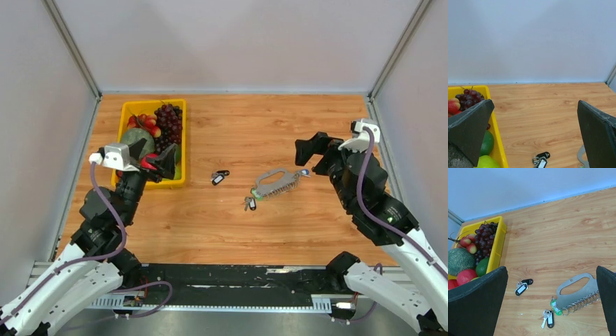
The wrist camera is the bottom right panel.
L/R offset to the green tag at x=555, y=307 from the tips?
0.7 inches to the right or so.
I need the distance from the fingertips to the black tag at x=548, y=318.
Something like 13.7 inches.
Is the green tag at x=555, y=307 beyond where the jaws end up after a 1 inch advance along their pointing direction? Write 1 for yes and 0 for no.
1
